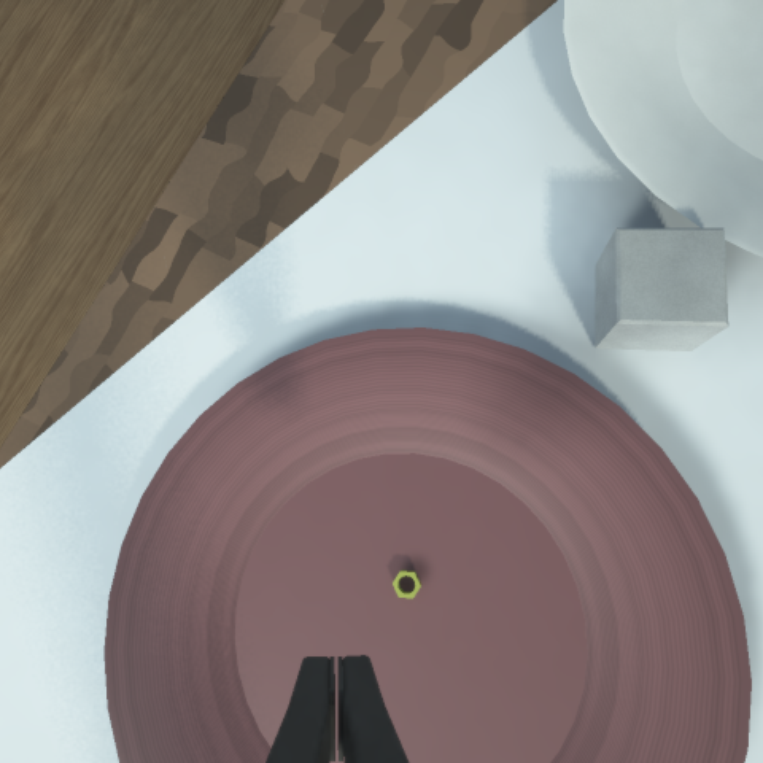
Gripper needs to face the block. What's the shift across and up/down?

0.114 m right / 0.107 m up

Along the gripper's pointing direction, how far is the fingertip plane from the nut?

About 0.079 m

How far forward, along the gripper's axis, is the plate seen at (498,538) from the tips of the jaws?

About 0.081 m

